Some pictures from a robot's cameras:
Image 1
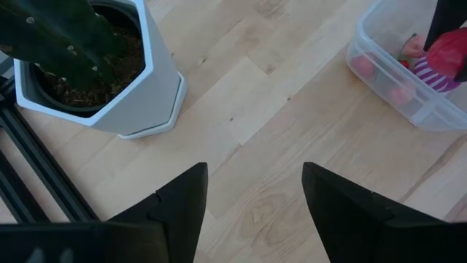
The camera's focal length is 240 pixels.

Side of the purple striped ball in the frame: right.
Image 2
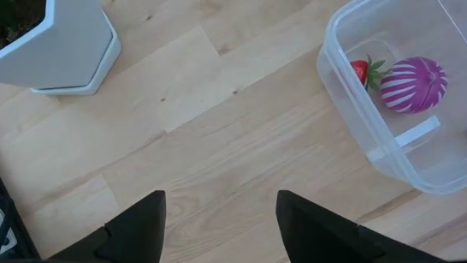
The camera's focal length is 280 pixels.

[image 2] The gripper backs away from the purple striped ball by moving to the left.
